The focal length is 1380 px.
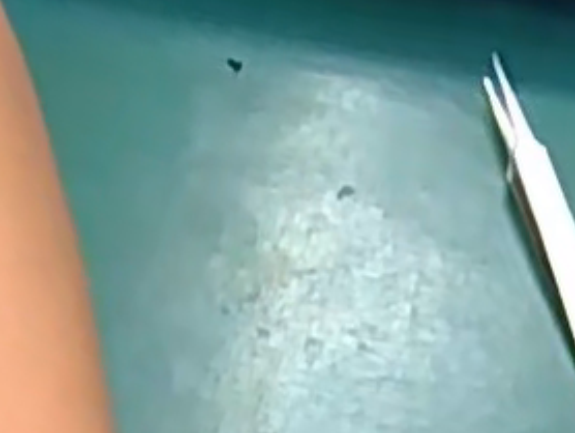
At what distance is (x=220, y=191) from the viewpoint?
33.6cm

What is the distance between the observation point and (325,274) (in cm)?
31.7

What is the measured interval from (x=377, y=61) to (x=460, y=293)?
0.08 meters

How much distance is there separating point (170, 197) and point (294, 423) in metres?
0.07

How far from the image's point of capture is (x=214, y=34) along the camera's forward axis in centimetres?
37.4

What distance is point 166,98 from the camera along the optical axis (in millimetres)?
357

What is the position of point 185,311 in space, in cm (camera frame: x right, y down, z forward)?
(-2.3, 2.1, 30.7)

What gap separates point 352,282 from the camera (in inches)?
12.40

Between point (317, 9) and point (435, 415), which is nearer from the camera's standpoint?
point (435, 415)

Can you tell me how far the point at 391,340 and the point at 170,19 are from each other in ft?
0.40

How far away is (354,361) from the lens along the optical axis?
0.988 ft

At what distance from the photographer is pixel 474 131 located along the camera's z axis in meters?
0.35

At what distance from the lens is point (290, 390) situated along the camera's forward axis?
0.30 m

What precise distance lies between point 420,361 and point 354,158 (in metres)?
0.06

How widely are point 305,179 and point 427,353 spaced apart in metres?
0.06

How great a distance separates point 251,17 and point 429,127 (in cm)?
6.2

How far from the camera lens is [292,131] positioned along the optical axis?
13.65 inches

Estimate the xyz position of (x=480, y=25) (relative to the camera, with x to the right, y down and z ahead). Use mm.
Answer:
(54, -53, 386)

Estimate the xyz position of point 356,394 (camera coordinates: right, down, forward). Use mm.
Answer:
(14, 37, 296)
